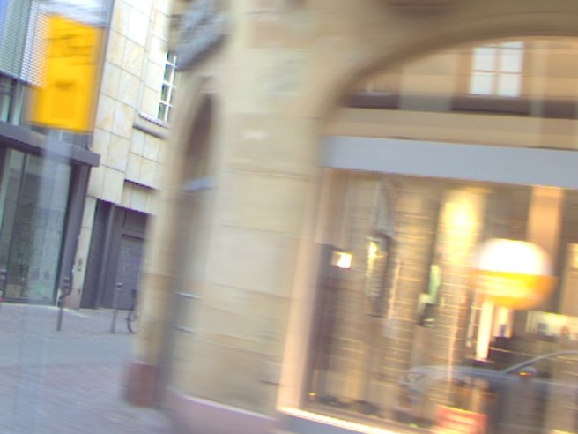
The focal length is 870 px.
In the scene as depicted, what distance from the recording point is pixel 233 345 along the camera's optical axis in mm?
6680

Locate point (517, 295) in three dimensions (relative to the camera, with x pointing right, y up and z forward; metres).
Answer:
(1.55, -0.53, 6.16)

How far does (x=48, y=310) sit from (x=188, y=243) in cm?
1453

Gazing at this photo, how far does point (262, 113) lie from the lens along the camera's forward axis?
6.84 meters

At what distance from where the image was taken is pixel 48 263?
23542 millimetres

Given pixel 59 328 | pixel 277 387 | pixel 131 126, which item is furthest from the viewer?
pixel 131 126

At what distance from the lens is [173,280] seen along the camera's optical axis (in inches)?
346

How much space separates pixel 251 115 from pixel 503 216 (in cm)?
836

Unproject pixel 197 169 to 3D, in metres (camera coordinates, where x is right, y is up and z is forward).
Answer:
(-0.96, 0.47, 8.96)

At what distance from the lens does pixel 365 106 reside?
30.7 feet

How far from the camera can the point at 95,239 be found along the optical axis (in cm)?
2520

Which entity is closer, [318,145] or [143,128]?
[318,145]

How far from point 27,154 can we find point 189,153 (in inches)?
552

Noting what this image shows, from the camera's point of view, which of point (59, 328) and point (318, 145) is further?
point (59, 328)

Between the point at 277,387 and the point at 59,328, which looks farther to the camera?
the point at 59,328

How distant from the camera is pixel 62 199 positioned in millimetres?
23651

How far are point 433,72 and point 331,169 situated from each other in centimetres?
161

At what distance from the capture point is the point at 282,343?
6562mm

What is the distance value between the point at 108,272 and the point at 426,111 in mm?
18849

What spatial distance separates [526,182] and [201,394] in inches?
111

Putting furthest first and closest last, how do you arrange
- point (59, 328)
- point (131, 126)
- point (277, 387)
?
point (131, 126) → point (59, 328) → point (277, 387)

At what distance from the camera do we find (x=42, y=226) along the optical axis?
23.9 metres

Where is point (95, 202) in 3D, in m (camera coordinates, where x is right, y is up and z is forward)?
(-5.57, 0.41, 24.45)
